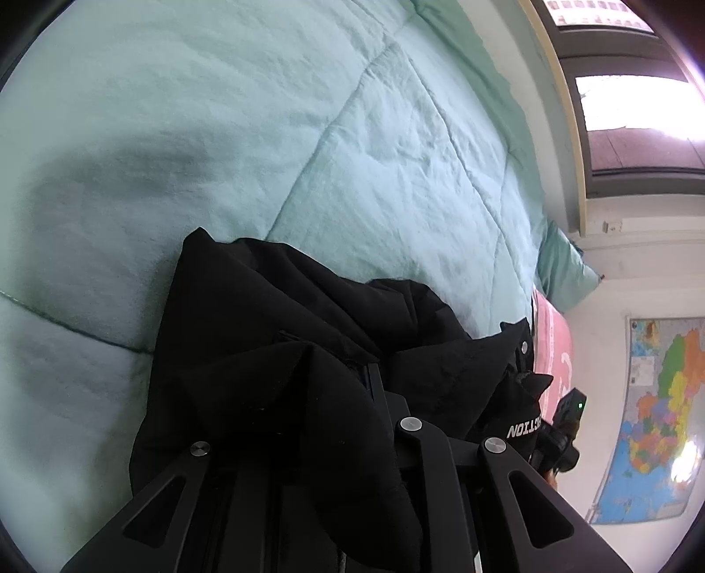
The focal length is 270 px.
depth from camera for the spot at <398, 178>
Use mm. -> ~192 millimeters
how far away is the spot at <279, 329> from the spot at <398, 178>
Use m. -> ~0.151 meters
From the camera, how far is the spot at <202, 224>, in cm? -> ~10.0 centimeters
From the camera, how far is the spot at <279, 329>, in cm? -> ~11.1 centimeters
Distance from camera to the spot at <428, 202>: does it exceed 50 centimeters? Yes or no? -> No
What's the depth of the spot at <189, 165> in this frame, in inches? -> ~3.6 inches
